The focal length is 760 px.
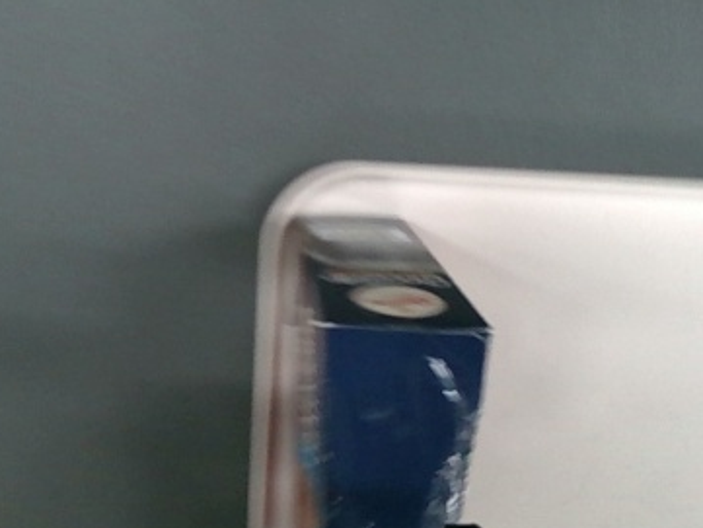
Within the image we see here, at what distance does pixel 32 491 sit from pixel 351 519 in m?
0.193

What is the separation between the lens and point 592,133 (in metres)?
0.280

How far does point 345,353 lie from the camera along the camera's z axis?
0.149 meters

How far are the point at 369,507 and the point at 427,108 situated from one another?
6.18 inches

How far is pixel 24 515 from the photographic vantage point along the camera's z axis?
29.5cm

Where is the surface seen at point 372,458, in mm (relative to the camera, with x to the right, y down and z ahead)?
(4, 40, 153)

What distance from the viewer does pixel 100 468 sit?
11.55 inches

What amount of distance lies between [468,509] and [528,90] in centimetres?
16.7

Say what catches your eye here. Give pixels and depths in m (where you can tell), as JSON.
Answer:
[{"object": "tray", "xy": [674, 394]}, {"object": "cookie box", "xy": [394, 433], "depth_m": 0.153}]

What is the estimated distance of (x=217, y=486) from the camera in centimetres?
30.2

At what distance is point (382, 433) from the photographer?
0.152m

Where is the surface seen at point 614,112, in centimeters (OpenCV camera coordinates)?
(9.2, -5.4, 28.0)

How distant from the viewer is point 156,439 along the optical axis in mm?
292

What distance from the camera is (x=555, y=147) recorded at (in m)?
0.279

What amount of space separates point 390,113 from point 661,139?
98mm
